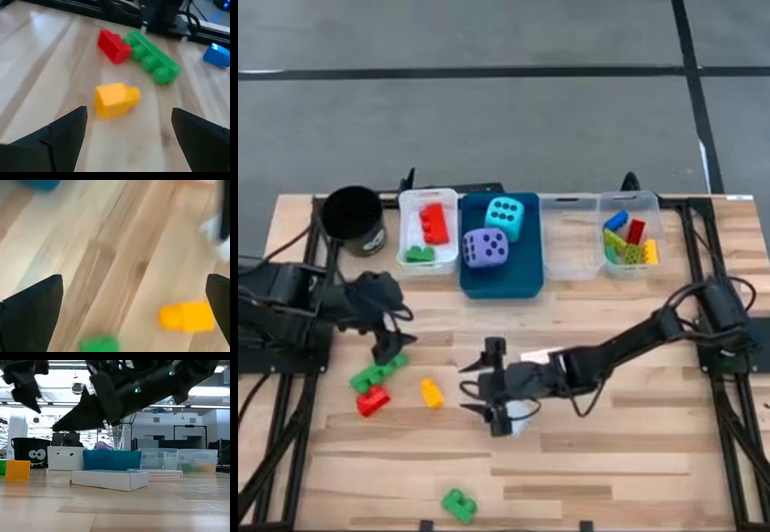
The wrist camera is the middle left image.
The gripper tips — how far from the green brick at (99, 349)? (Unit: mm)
about 146 mm
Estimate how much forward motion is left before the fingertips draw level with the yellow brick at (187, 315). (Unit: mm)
about 110 mm
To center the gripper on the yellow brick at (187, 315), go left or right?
right
